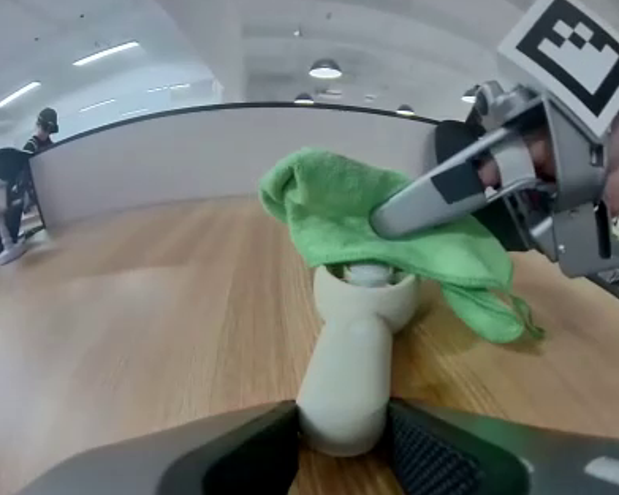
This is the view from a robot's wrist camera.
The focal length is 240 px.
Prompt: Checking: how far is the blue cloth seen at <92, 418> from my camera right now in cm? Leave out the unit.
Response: blue cloth not visible

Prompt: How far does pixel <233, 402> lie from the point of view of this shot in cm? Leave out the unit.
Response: 10.9

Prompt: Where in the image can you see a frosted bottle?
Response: no frosted bottle in this image

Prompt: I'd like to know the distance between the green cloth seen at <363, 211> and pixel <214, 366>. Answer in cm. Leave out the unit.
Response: 13.8

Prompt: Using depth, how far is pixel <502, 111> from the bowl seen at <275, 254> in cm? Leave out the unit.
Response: not in this picture

